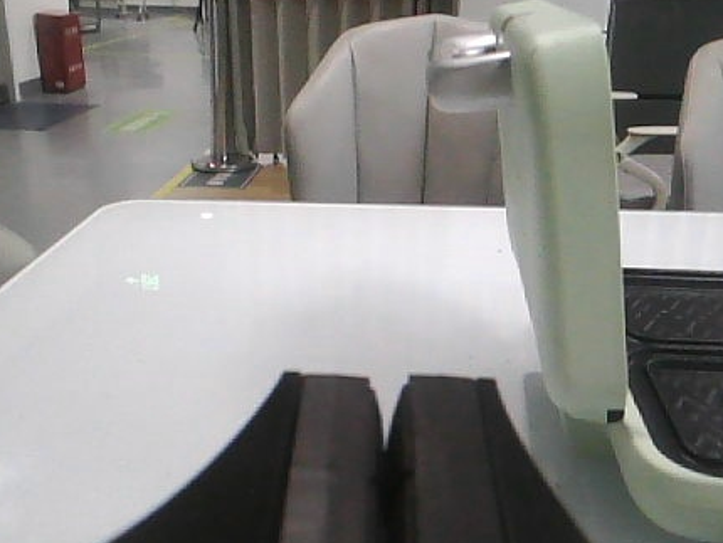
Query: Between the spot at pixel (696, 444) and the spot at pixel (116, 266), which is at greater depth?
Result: The spot at pixel (116, 266)
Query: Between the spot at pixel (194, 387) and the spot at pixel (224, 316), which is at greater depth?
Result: The spot at pixel (224, 316)
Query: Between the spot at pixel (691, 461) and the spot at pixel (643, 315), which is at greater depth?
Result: The spot at pixel (643, 315)
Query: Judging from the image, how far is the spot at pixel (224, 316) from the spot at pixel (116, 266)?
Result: 155 mm
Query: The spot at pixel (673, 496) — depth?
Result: 358 mm
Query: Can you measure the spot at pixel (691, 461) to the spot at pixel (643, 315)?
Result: 168 mm
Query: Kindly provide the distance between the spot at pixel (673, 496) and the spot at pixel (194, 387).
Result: 308 mm
